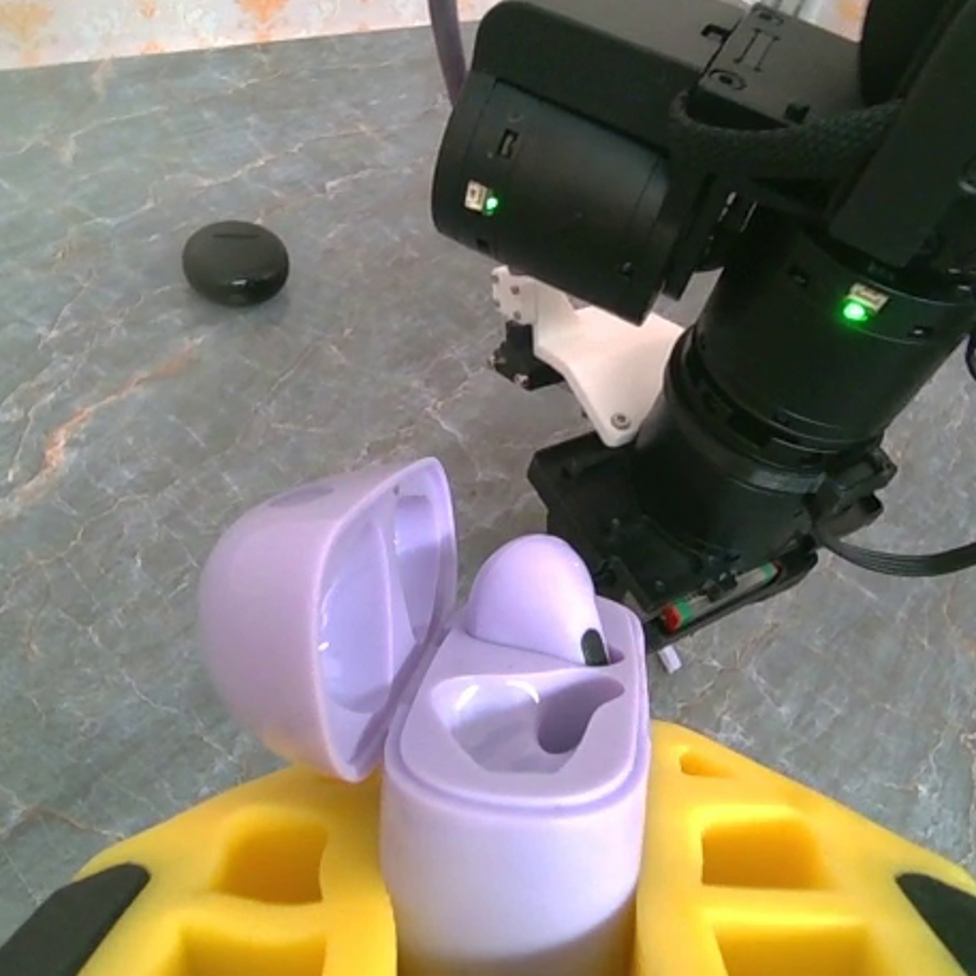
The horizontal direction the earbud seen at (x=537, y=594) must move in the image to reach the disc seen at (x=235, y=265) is left.
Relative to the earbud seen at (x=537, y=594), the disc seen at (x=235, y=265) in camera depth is farther.
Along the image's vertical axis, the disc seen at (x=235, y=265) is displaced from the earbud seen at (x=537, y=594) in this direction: up.
